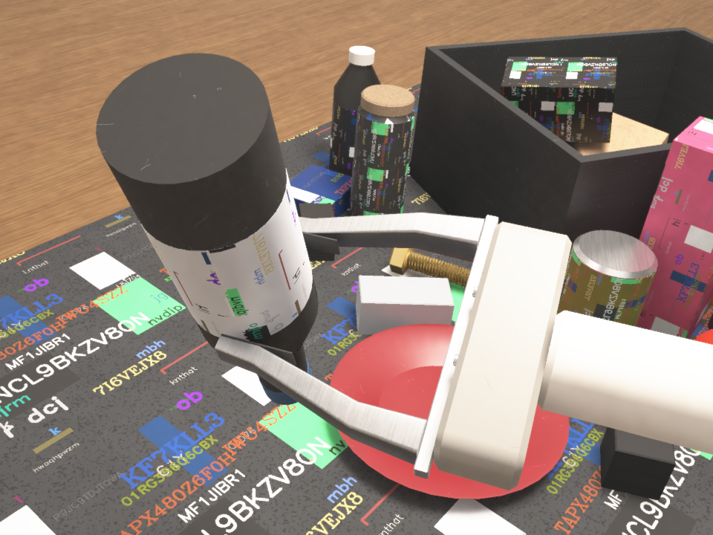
(1) Depth estimate for the cube near [635, 464], please. Measure in metres. Reply in plain English.
Solution: It's about 0.579 m away.
(2) camera distance: the point at [209, 114] less than the box near [564, 94]? Reply YES or NO.
Solution: YES
(3) the depth at the point at [32, 53]? Measure in metres. Reply in plain English.
Solution: Close to 3.055 m.
(4) What distance is there between the box near [564, 94] and the bolt near [426, 266]? Measure in metres. Reply in plain English.
Solution: Around 0.246 m.
(5) which is nearer, the bolt near [426, 266] or the point at [303, 394]
Reply in plain English.
Solution: Closer: the point at [303, 394]
